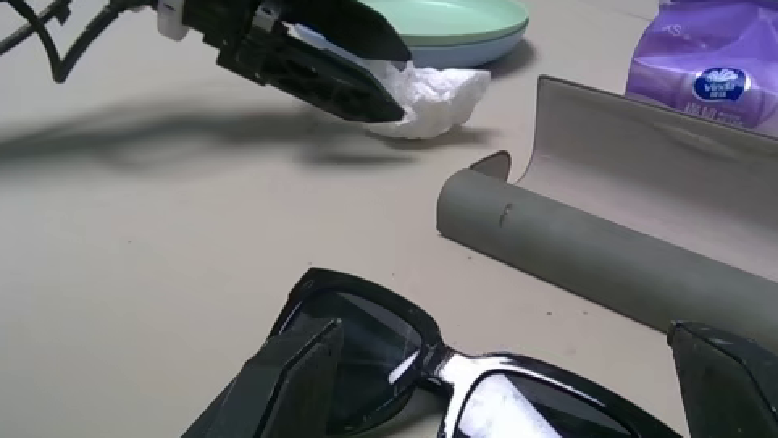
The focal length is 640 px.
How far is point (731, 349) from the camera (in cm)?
10.2
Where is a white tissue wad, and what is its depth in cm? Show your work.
Pixel: (438, 99)
Opposite edges: (428, 68), (428, 138)
Apparent span = 138 - 68 = 70 px
Physical span ≈ 3.8 cm
Distance = focal length × physical span / apparent span = 640 × 3.8 / 70 = 34.7 cm
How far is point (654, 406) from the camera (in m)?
0.206
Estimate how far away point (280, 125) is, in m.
0.372
